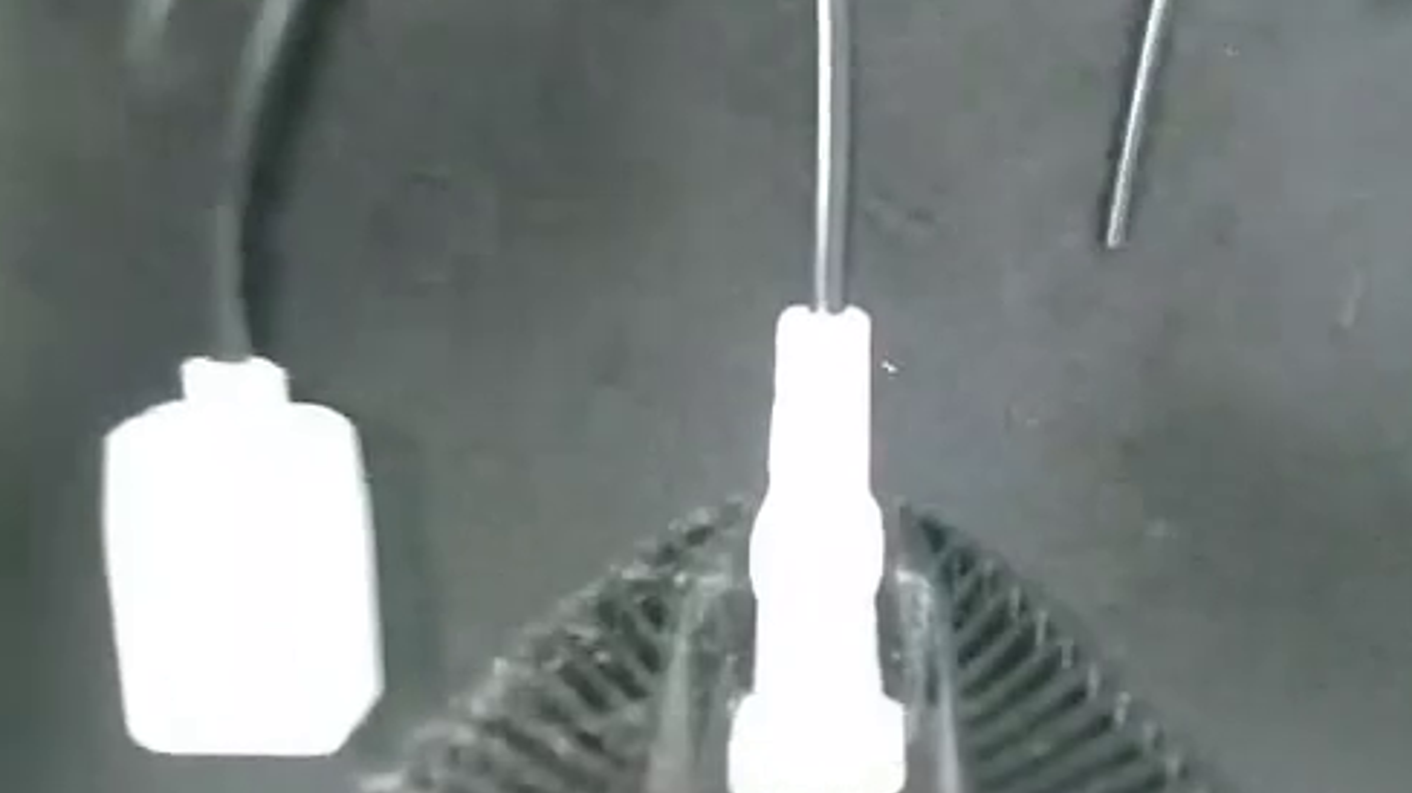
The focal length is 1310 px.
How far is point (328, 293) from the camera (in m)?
0.197
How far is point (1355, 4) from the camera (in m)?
0.196
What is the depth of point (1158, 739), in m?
0.099
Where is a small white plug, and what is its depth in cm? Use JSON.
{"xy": [232, 484], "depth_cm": 18.8}
